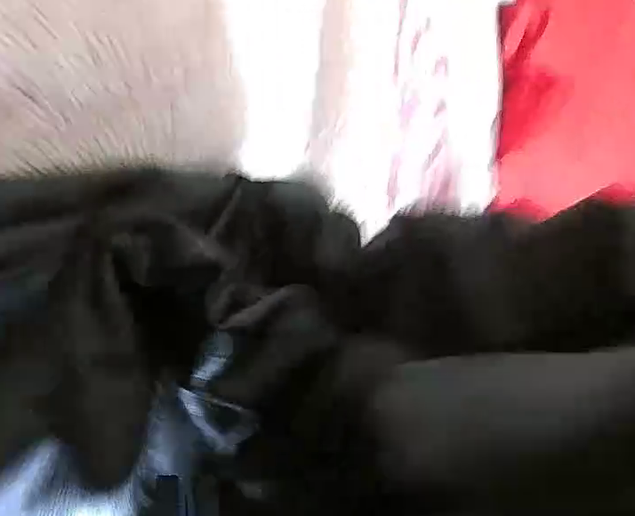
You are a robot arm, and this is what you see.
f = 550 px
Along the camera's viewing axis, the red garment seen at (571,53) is 92.7 centimeters out.
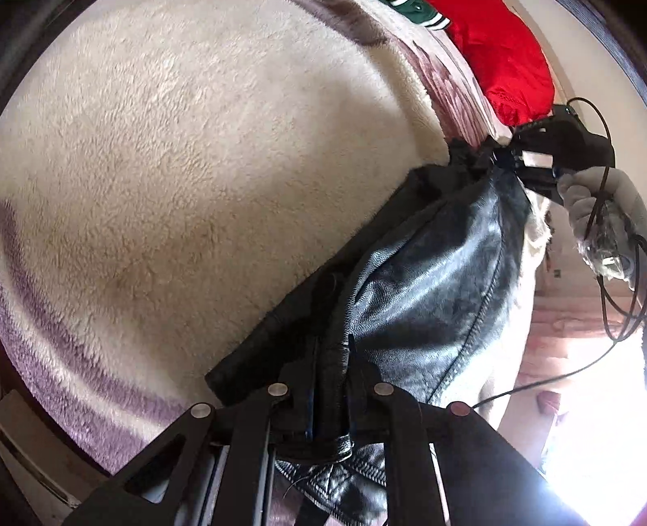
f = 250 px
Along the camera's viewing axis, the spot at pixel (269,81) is 12.3 centimeters out.
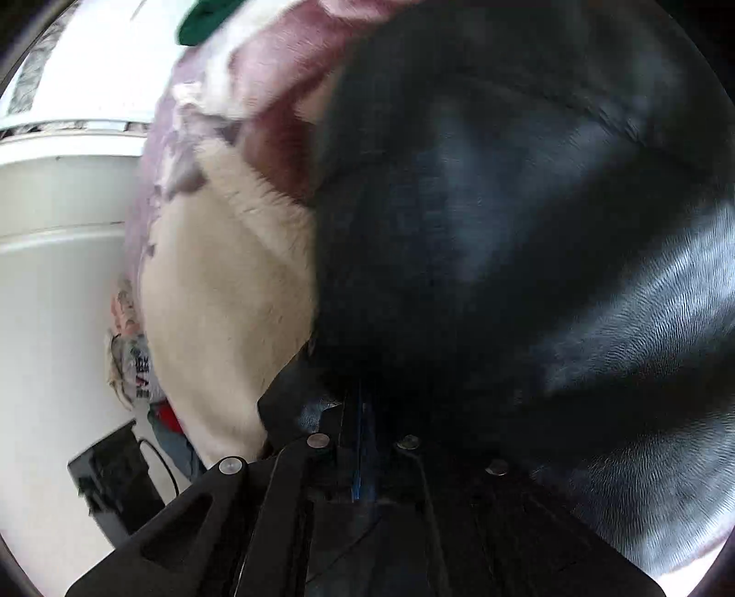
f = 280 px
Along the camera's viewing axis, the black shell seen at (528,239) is 7.7 centimeters out.
